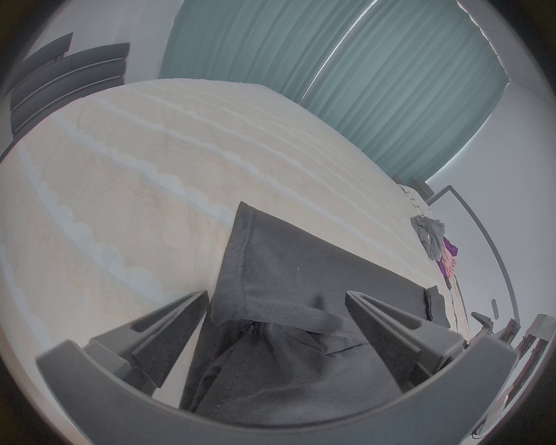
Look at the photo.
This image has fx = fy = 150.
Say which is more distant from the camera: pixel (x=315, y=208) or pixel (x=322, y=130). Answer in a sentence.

Comparing pixel (x=322, y=130) and pixel (x=315, y=208), the more distant object is pixel (x=322, y=130).

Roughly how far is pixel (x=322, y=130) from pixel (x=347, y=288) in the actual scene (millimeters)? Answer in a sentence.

Going straight from pixel (x=322, y=130) to pixel (x=347, y=288) covers 716 millimeters.

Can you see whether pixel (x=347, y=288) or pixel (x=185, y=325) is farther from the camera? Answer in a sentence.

Ranking pixel (x=347, y=288) and pixel (x=185, y=325) by depth, the farther comes out as pixel (x=347, y=288).

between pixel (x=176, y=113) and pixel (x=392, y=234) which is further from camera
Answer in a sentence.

Of the pair pixel (x=176, y=113) and pixel (x=392, y=234), the one farther out is pixel (x=392, y=234).

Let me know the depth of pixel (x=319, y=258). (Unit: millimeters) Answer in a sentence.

Pixel (x=319, y=258) lies at roughly 148 millimeters from the camera.

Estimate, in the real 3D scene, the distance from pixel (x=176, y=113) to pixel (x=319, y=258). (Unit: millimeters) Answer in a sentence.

The Euclidean distance from pixel (x=176, y=113) to pixel (x=319, y=258) measures 283 millimeters.

